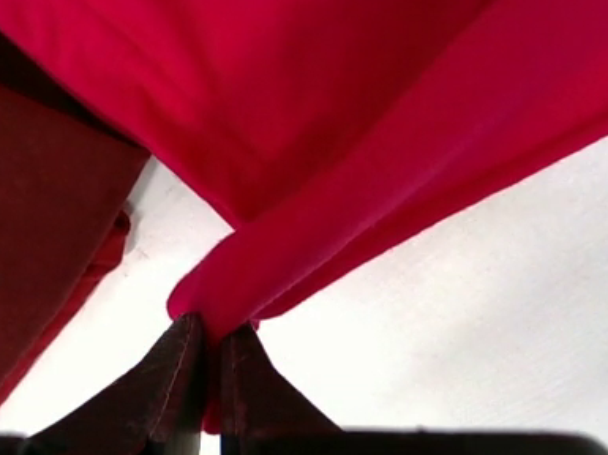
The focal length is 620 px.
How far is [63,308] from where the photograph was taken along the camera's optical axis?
8.83 inches

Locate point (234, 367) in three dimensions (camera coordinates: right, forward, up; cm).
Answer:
(-1.2, 10.9, -2.5)

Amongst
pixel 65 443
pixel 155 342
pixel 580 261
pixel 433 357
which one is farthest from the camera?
pixel 433 357

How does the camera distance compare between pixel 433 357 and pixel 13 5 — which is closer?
pixel 13 5

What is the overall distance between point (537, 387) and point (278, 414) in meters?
0.185

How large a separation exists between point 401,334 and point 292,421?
159mm

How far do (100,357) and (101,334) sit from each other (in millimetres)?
14

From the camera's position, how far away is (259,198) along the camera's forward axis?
0.198 meters

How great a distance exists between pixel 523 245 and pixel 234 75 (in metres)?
0.110

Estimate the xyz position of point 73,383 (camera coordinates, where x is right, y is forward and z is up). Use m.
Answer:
(-0.105, 0.269, -0.071)

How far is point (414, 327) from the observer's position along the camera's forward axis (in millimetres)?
234

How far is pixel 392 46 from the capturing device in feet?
0.595

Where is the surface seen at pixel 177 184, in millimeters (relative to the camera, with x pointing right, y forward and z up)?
(-44, 214, 15)

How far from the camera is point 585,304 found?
222 millimetres

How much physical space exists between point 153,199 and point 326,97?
73mm

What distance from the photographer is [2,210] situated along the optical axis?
176 millimetres

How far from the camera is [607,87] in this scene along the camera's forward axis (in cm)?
17.4

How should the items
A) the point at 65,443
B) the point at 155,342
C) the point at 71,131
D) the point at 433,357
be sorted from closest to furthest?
the point at 65,443 → the point at 155,342 → the point at 71,131 → the point at 433,357

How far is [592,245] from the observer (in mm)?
210

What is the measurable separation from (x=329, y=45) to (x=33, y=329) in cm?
13.3

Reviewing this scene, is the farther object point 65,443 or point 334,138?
point 334,138

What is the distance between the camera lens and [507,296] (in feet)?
0.731

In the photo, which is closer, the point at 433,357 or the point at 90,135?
the point at 90,135
